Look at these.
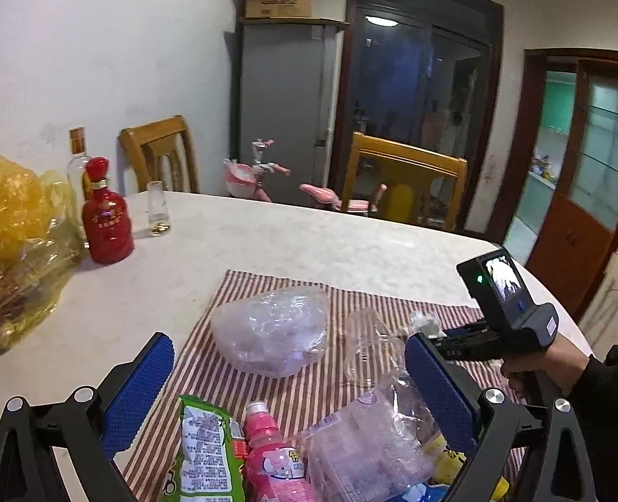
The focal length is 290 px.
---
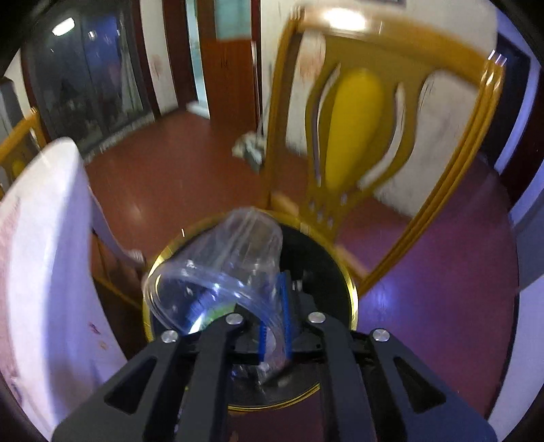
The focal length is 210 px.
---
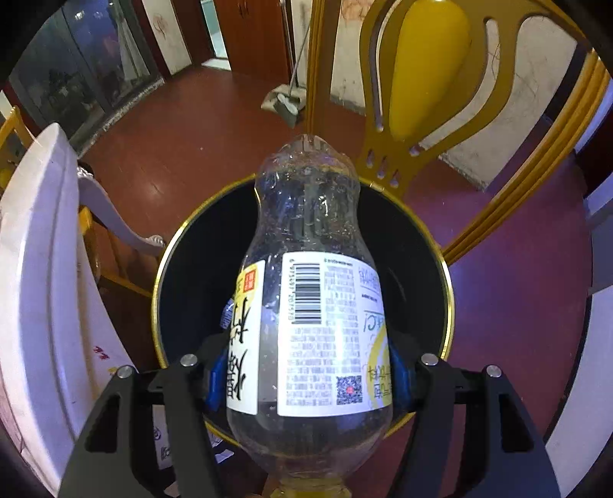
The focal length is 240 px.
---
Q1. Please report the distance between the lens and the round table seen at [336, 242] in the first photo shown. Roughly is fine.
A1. About 618 mm.

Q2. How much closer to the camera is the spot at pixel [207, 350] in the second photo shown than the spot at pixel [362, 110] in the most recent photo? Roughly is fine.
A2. 1113 mm.

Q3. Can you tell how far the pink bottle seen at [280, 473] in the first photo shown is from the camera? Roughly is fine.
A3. About 179 mm.

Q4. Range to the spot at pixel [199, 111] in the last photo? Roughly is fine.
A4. About 1334 mm.

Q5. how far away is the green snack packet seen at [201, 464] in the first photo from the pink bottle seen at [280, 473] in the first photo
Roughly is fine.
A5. About 64 mm.

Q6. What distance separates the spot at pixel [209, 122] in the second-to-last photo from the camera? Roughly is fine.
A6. About 1952 mm.

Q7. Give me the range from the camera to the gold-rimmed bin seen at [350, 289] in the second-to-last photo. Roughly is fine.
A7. About 227 mm.

